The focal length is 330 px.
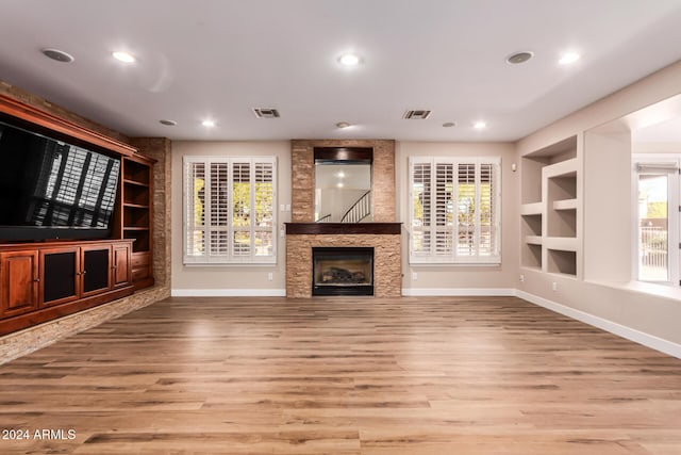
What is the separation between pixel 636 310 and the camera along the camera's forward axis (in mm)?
3490

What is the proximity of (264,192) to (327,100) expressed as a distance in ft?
7.88

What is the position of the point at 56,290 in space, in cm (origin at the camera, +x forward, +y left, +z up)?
(356, 304, -67)

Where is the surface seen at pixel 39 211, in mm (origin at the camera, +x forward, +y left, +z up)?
(3434, 3111, 165)

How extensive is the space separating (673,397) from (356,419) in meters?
2.23

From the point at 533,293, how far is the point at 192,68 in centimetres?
569

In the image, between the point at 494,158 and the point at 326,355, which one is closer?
the point at 326,355

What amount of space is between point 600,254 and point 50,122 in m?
6.44

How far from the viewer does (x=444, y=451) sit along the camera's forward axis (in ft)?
5.71

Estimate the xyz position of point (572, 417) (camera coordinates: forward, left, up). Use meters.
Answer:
(2.06, -1.44, -1.18)

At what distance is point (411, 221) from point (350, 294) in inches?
66.4

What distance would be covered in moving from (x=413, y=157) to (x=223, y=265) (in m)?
3.87

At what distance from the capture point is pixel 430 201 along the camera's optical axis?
231 inches

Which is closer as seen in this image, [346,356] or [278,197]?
[346,356]

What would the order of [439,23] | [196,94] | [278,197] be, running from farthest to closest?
[278,197]
[196,94]
[439,23]

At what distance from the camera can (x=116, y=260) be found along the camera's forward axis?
450 cm

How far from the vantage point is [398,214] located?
5.95 m

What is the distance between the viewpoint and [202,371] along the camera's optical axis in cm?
271

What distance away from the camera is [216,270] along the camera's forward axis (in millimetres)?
5883

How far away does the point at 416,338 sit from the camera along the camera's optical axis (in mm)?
3531

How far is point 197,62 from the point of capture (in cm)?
308

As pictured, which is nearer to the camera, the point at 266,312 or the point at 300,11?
the point at 300,11

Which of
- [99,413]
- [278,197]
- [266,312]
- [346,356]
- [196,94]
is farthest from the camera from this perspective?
[278,197]
